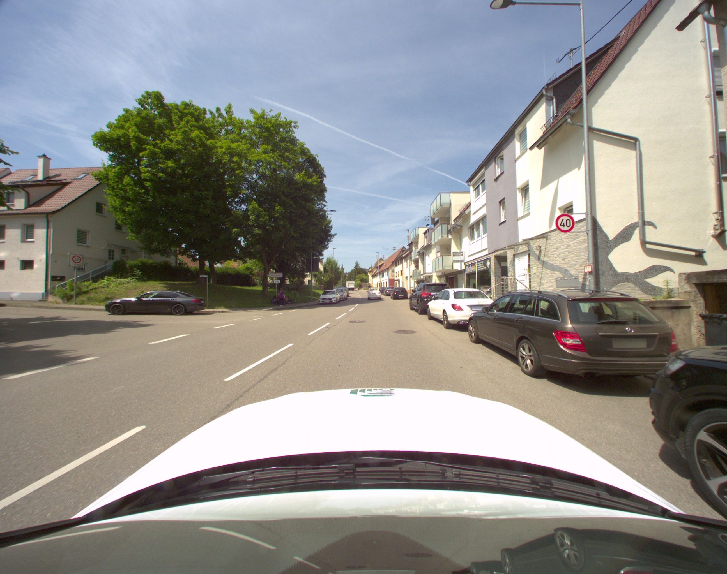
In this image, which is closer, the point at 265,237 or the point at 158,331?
the point at 158,331

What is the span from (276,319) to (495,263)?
12.4 meters

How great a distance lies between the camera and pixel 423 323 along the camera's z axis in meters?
11.7

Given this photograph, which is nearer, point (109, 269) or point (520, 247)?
point (520, 247)

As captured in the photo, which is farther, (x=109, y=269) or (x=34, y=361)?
(x=109, y=269)

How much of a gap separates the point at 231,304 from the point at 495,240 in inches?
776

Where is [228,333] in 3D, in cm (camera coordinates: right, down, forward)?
(-496, 169, 962)

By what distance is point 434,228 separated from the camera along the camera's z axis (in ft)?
102

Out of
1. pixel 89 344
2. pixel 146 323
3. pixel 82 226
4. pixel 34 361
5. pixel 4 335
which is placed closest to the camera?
pixel 34 361

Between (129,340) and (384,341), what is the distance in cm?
809

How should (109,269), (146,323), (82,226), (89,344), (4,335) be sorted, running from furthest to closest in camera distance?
(109,269) > (82,226) > (146,323) > (4,335) > (89,344)

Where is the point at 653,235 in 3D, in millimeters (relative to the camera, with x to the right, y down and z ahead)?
(8791, -1505, 8384)

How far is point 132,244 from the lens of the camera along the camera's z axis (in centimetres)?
2639

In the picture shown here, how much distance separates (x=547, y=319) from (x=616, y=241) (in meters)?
6.56

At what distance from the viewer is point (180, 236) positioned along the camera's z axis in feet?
71.2

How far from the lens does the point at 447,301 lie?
32.5 feet

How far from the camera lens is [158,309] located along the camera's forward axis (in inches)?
634

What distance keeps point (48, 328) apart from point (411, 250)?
138ft

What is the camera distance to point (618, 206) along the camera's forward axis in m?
8.45

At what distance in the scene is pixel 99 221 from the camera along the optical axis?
76.5ft

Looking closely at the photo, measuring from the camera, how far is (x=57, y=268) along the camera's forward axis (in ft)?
66.7

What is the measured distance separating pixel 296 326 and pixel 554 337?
915 cm

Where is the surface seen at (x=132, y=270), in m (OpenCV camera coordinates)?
(-20.07, -1.27, 23.15)
